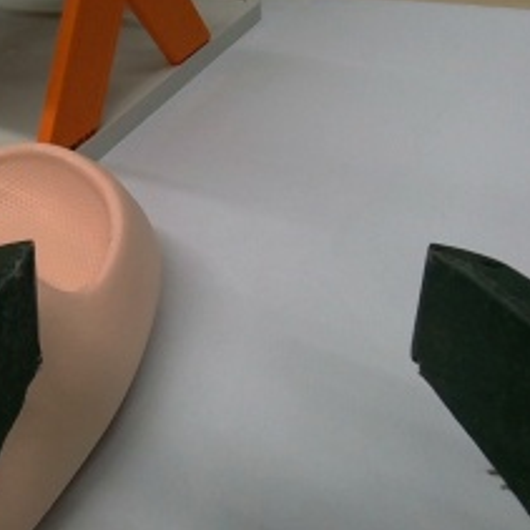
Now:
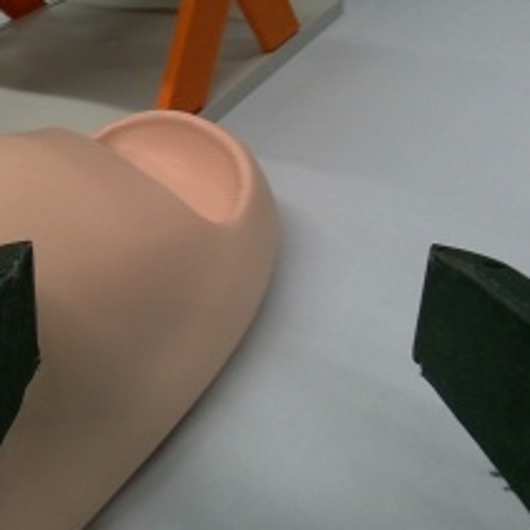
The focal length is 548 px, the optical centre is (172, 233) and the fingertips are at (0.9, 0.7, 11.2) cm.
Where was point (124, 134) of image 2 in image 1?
out of view
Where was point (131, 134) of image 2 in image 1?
out of view
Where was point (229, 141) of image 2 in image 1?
[103, 184]
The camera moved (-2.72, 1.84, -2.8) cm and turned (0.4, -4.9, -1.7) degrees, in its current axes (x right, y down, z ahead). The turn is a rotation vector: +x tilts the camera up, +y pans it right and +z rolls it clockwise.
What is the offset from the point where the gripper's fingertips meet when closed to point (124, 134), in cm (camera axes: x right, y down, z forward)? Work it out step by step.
In image 1: out of view, so can't triangulate
Depth ~ 22.3 cm
Right of the camera = (x - centre x) * depth / focal length = (124 - 172) * 22.3 / 548 = -2.0 cm
Down from the camera = (y - centre y) * depth / focal length = (134 - 233) * 22.3 / 548 = -4.0 cm
From the fingertips = (right, down, depth) - fingertips = (-2.0, -4.0, 22.3) - (0.9, 0.7, 11.2) = (-2.9, -4.7, 11.1) cm
Between the fingers? no
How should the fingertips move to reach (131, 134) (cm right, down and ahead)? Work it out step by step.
In image 1: out of view, so can't triangulate
Depth ~ 22.2 cm
Right of the camera = (x - centre x) * depth / focal length = (131 - 172) * 22.2 / 548 = -1.7 cm
Down from the camera = (y - centre y) * depth / focal length = (134 - 233) * 22.2 / 548 = -4.0 cm
From the fingertips = (right, down, depth) - fingertips = (-1.7, -4.0, 22.2) - (0.9, 0.7, 11.2) = (-2.6, -4.7, 11.0) cm
Between the fingers? no
